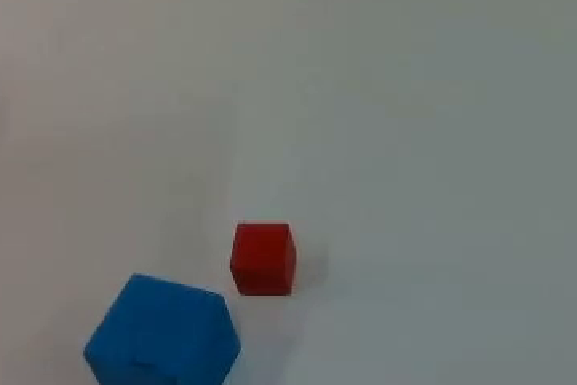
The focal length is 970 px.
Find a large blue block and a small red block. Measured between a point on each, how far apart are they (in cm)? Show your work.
Large blue block: at (160, 353), depth ≈ 46.5 cm
Small red block: at (264, 254), depth ≈ 53.1 cm
Offset in the image plane ≈ 5.8 cm
Depth offset = 53.1 - 46.5 = 6.6 cm
Straight-line distance = sqrt(offset in the image plane^2 + depth offset^2) = sqrt(5.8^2 + 6.6^2) = 8.8 cm
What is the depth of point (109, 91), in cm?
66.3
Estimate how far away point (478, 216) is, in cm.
58.6
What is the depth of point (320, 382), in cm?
51.1
